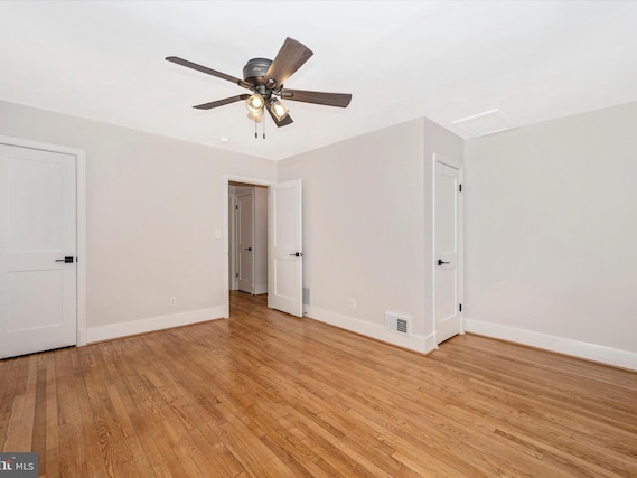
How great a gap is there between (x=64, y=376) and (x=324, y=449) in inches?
97.1

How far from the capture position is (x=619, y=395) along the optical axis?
2.38 metres

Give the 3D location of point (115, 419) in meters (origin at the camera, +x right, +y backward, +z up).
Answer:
(-1.41, -2.06, -1.26)

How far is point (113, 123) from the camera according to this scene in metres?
3.52

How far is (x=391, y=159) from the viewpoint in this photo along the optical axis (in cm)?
350

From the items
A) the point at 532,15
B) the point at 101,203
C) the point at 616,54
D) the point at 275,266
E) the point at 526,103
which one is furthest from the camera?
the point at 275,266

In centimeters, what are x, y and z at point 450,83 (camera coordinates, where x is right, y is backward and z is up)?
(112, -250, 132)

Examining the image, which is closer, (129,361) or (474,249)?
(129,361)

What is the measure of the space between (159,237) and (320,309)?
2433 millimetres

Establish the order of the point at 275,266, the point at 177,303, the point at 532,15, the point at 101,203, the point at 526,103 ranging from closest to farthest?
the point at 532,15
the point at 526,103
the point at 101,203
the point at 177,303
the point at 275,266

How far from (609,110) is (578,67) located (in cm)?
109

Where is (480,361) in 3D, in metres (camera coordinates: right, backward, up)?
(1.67, -3.04, -1.26)

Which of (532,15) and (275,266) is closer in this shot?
(532,15)

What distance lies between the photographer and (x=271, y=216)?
200 inches

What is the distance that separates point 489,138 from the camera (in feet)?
12.0

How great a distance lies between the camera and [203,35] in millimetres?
1925

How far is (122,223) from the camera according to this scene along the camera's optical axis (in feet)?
11.8

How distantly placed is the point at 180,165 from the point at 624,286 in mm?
5231

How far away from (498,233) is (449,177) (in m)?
0.92

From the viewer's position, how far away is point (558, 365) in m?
2.92

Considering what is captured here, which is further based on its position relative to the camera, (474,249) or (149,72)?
(474,249)

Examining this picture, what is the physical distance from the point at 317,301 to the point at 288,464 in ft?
9.22

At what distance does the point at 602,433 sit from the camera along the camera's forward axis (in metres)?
1.93
